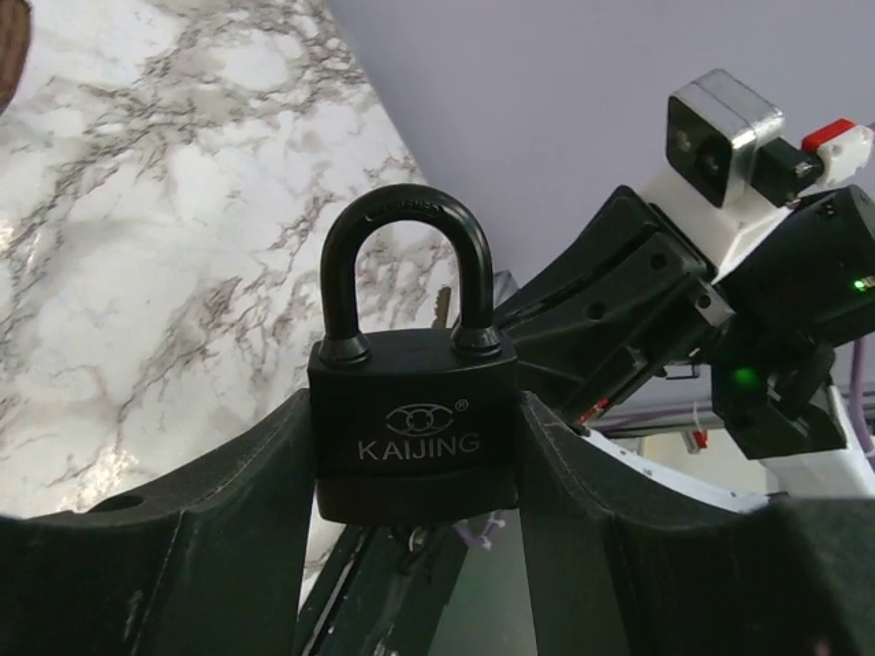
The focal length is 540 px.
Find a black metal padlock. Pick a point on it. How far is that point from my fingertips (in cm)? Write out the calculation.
Where the fingertips would meet: pixel (418, 402), depth ≈ 14.9 cm
Black metal padlock: pixel (414, 406), depth ≈ 12.9 cm
Forward = object depth − fingertip depth = 12.9 − 14.9 = -2.0 cm
Right of the fingertips ≈ 0.0 cm
Down from the fingertips ≈ -0.1 cm
Straight-line distance = √(forward² + right² + down²) = √((-2.0)² + 0.0² + (-0.1)²) = 2.0 cm
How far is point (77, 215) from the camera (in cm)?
32.2
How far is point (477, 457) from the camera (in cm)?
13.7
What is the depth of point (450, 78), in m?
0.59
